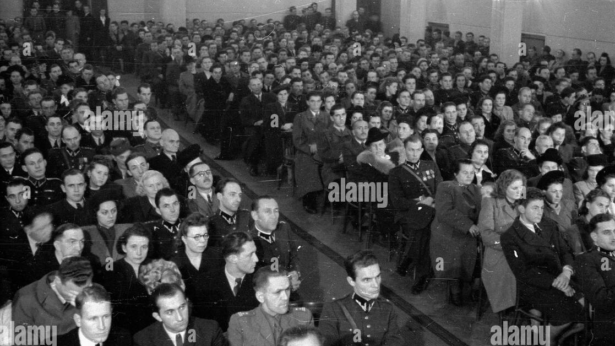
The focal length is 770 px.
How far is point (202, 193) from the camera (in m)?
4.715
